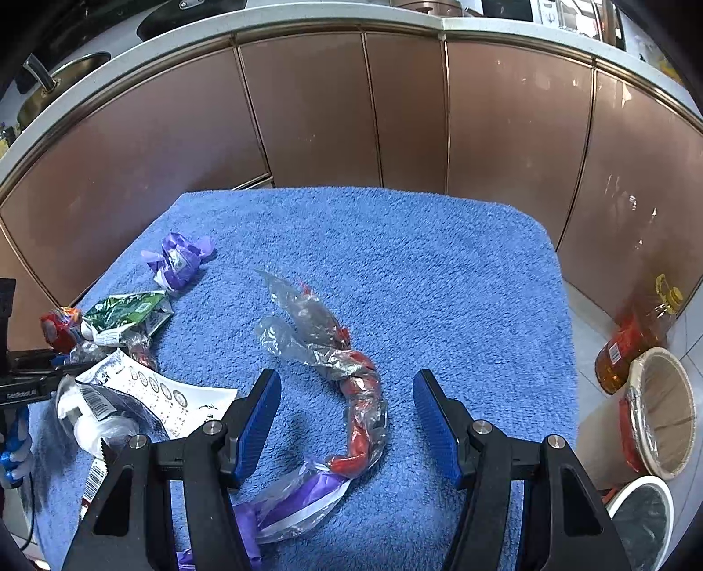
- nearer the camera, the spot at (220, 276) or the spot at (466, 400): The spot at (466, 400)
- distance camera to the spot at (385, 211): 10.2 in
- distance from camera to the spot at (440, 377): 5.7 in
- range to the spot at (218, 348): 7.1 in
